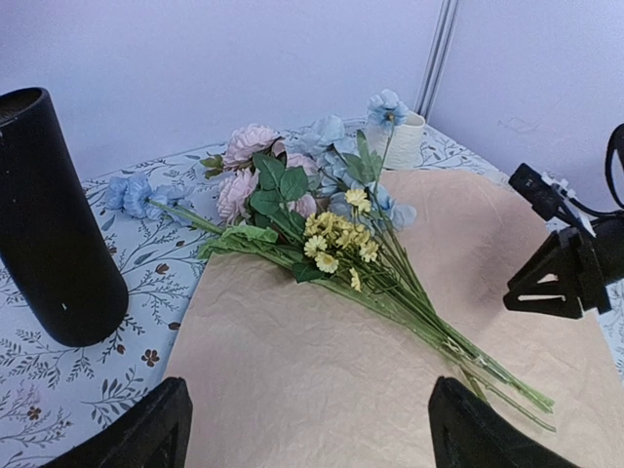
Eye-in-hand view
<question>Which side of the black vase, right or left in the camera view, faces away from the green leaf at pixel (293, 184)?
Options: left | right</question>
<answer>left</answer>
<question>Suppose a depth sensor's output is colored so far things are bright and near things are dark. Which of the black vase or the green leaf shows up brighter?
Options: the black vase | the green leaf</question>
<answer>the green leaf</answer>
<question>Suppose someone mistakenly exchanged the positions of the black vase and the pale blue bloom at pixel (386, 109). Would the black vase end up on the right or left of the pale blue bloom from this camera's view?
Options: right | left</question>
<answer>right</answer>
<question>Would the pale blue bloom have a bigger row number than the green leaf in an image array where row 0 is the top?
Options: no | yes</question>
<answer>no</answer>
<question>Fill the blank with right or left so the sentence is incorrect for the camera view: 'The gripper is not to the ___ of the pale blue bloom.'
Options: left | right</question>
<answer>left</answer>
